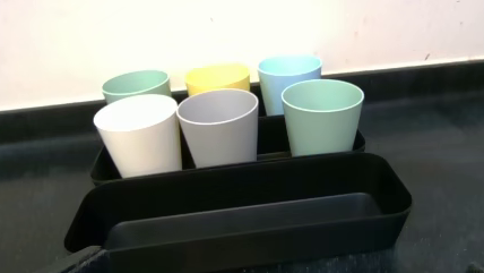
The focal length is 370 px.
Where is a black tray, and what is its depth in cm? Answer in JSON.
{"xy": [215, 219], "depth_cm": 33.7}
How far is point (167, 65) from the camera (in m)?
0.46
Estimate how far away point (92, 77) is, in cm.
45.7
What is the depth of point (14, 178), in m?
0.42
